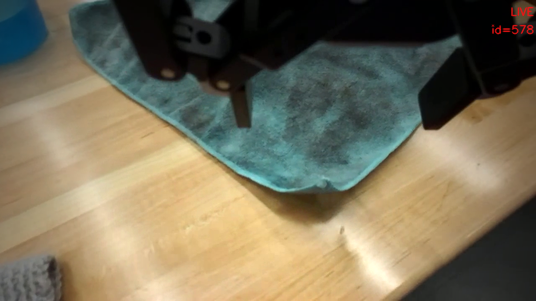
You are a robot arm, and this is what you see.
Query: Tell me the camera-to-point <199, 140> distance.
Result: About 23.5 cm
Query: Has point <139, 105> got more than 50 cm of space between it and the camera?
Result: No
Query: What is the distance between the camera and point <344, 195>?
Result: About 21.8 cm
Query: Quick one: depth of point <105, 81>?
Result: About 27.6 cm
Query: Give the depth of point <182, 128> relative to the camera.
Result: About 24.2 cm
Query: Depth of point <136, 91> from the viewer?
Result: About 26.4 cm
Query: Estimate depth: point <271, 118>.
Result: About 24.5 cm
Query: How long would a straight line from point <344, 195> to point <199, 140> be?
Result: About 11.6 cm
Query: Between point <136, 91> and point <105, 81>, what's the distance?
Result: About 3.7 cm
